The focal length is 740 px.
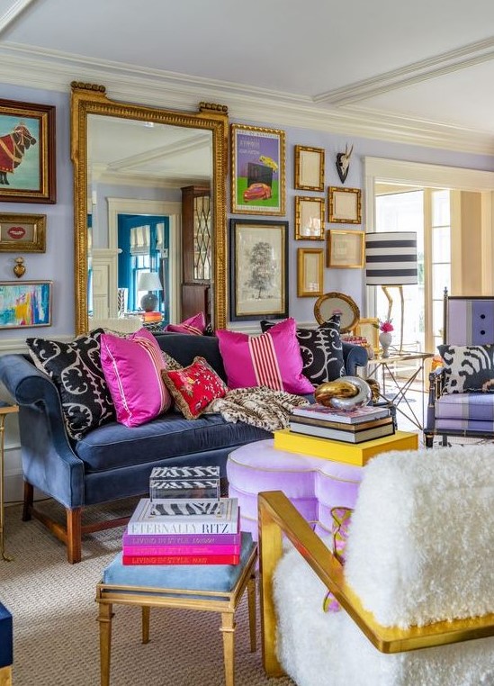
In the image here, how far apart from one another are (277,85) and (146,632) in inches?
141

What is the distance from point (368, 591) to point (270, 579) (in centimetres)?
73

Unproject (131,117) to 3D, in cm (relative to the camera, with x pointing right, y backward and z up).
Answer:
(-71, -452, 138)

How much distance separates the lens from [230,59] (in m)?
4.27

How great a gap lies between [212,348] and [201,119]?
151 cm

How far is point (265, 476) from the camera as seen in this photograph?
9.39 ft

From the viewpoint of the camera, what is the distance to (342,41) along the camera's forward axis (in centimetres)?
394

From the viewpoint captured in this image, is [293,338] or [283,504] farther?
[293,338]

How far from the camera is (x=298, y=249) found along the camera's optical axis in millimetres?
5441

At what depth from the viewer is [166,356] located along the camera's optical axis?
13.7 ft

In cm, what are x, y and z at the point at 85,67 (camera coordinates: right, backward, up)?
(-94, -430, 160)

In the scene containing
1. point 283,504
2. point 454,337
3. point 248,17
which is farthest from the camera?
point 454,337

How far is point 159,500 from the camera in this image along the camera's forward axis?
2.02m

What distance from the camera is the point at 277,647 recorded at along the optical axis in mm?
2150

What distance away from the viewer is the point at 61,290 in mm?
4340

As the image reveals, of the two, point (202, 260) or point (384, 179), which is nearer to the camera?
point (202, 260)

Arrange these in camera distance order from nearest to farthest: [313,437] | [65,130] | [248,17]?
[313,437]
[248,17]
[65,130]

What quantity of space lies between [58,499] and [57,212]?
5.78 feet

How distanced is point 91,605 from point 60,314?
6.53 feet

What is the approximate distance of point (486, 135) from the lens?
646 centimetres

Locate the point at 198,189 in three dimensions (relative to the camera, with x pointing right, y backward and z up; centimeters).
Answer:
(-32, -484, 101)

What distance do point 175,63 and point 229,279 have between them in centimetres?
145
